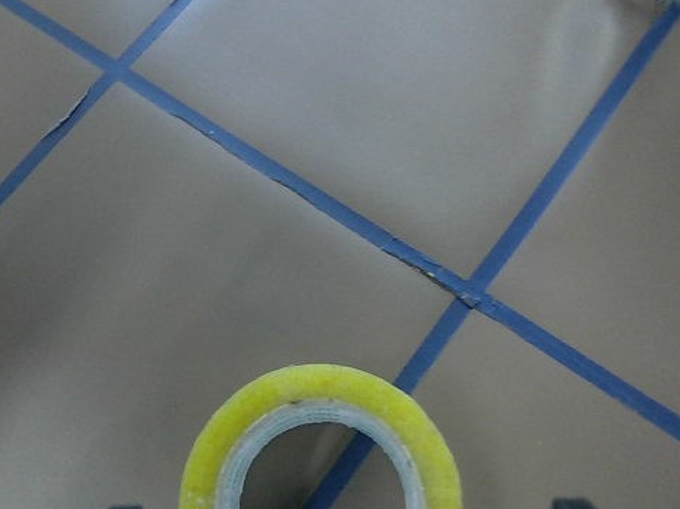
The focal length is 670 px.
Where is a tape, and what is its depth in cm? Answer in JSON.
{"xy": [301, 395], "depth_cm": 27.6}
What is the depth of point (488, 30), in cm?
38.7
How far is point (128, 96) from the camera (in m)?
0.39
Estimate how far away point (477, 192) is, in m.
0.35
